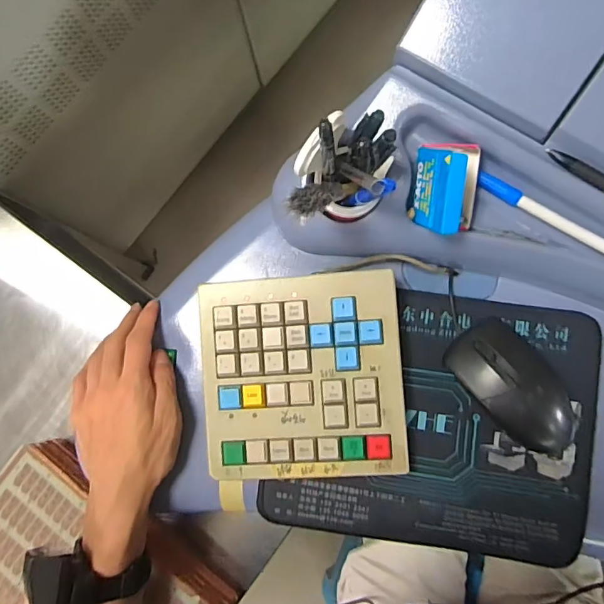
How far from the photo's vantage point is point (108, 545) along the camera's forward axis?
1.200ft

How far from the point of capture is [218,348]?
1.249 ft

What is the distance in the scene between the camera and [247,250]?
1.422 ft

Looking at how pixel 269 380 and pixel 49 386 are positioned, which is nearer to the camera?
pixel 269 380

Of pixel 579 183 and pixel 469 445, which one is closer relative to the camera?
pixel 579 183

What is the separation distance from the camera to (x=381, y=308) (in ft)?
1.22

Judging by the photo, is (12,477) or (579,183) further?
(12,477)

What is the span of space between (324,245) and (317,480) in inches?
7.53

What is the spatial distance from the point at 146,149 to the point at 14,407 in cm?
58.8

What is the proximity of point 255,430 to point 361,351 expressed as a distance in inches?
4.08

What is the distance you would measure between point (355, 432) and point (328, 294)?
0.350 ft

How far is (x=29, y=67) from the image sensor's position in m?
0.62

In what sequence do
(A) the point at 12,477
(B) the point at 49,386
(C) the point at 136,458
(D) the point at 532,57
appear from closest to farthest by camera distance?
(D) the point at 532,57 < (C) the point at 136,458 < (A) the point at 12,477 < (B) the point at 49,386

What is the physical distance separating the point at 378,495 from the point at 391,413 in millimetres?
73

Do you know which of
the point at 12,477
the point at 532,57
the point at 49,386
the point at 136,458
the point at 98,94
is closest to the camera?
the point at 532,57

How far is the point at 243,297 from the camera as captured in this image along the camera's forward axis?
0.38m

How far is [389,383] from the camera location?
1.214ft

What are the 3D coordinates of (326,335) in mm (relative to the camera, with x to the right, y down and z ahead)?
(19, 26, 373)

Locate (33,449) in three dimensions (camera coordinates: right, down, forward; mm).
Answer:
(-259, 142, 468)

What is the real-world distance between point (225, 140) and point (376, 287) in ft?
2.98

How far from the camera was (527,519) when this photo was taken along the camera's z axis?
0.38 m

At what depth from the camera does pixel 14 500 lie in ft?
1.52

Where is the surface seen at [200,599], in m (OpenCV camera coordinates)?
(-0.092, 0.270, 0.441)
